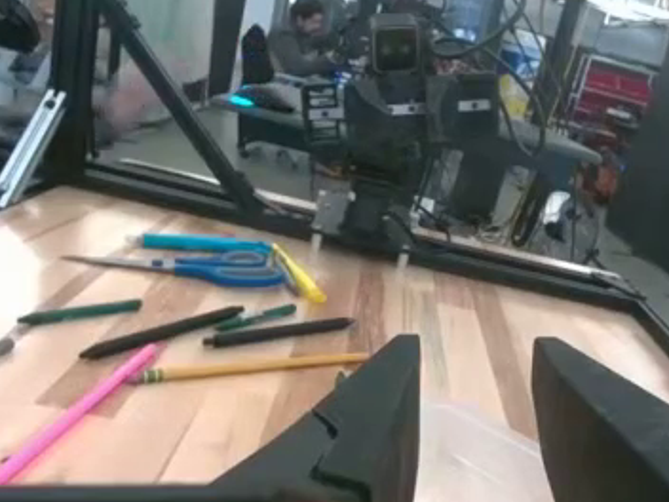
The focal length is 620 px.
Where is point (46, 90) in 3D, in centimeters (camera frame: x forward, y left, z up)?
(73.3, 31.6, 17.8)

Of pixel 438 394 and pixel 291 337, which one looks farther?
pixel 291 337

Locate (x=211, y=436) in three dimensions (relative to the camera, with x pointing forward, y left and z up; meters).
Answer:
(0.391, 0.073, -0.114)

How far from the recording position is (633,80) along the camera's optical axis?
4.500 meters

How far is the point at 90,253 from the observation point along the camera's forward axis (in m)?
0.607

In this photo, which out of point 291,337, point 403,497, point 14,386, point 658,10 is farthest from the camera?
point 658,10

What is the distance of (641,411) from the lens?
0.071 metres

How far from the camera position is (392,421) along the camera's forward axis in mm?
73

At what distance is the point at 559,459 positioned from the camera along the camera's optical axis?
8.7 centimetres

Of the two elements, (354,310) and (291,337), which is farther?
(354,310)

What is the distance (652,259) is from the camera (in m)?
4.287

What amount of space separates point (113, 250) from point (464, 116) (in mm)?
362

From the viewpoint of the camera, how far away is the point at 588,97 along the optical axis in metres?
4.714

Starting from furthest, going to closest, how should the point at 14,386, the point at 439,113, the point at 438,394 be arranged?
the point at 439,113
the point at 438,394
the point at 14,386

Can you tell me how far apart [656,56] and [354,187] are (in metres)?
4.580

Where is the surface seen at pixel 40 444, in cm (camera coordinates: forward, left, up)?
(35.5, 15.6, -10.4)

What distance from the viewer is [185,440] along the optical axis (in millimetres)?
383

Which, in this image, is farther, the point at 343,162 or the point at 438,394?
the point at 343,162

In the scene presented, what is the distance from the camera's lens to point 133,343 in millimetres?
465

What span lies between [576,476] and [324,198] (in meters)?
0.691

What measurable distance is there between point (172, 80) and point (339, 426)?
71.3 cm

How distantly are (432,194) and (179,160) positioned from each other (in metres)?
0.371

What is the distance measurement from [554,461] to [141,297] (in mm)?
494
